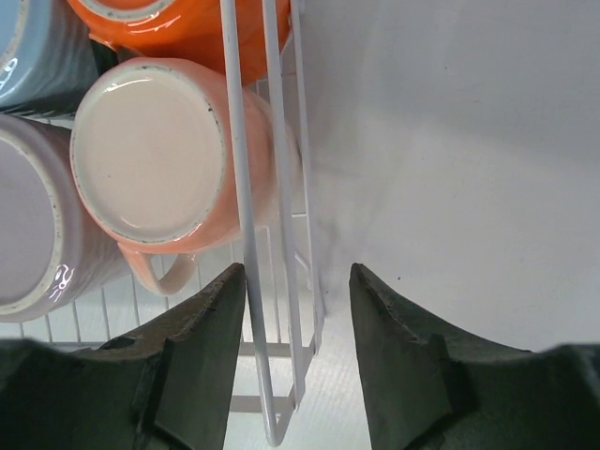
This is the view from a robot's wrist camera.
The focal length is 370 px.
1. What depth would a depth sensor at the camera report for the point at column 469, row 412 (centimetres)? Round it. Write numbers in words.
Five centimetres.
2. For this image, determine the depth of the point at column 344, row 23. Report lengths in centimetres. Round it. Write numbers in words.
Twenty-five centimetres.
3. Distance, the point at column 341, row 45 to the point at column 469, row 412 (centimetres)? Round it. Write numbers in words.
Twenty-five centimetres.
